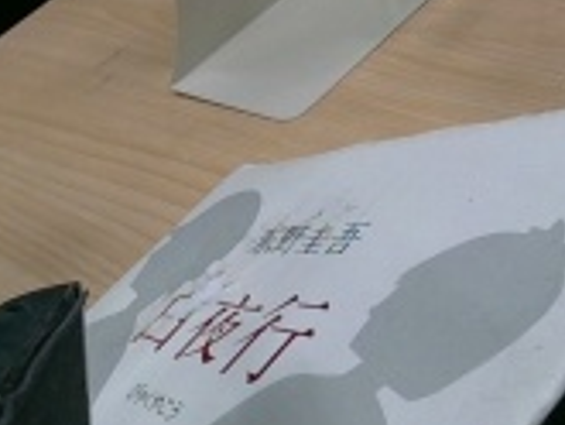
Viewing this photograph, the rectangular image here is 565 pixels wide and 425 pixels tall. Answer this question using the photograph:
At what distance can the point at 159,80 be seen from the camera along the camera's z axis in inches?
15.11

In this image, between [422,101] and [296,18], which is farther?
[296,18]

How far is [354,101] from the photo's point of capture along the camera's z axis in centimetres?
30.5

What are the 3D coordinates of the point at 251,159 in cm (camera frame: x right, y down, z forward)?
(-1.3, -2.1, 30.0)

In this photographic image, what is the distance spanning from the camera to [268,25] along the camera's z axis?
1.244 ft

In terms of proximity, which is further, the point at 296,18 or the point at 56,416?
the point at 296,18

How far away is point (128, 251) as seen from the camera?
28.6cm

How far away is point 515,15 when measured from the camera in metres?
0.309

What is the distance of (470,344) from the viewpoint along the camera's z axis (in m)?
0.085

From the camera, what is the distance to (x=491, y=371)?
0.079m

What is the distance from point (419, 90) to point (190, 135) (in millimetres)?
102

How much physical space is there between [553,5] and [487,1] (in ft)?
0.096

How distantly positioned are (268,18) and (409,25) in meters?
0.082

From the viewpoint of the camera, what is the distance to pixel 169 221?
11.42 inches

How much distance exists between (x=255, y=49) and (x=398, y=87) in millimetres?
93

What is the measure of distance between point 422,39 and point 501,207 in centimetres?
22.8

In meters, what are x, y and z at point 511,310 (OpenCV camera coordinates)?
(0.026, 0.011, 0.085)

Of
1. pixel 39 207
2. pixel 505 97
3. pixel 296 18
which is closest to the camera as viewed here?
pixel 505 97

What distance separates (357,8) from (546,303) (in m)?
0.296

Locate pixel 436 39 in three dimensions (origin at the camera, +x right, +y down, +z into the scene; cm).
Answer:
(6.3, -7.0, 31.7)

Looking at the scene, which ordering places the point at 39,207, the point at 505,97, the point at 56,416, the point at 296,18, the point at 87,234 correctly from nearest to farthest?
the point at 56,416 → the point at 505,97 → the point at 87,234 → the point at 39,207 → the point at 296,18

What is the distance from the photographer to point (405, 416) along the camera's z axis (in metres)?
0.081
